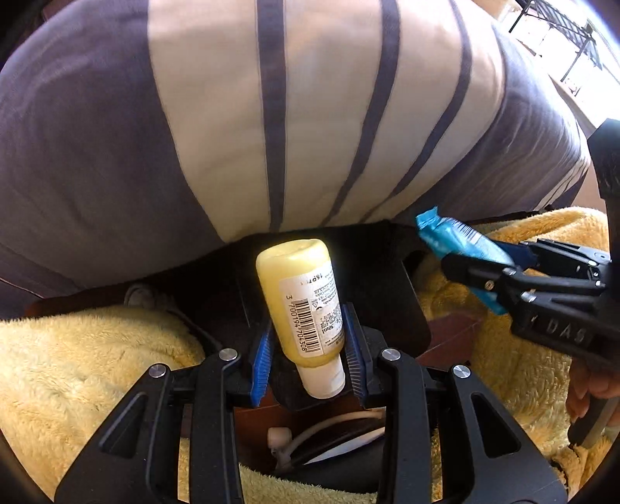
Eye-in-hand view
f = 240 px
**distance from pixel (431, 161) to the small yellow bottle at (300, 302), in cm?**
13.6

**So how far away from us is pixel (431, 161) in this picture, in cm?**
14.7

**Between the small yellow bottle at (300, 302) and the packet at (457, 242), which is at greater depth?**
packet

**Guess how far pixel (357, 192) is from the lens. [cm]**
16.8

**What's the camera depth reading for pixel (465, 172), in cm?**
17.1

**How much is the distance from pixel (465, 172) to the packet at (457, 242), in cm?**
9.2

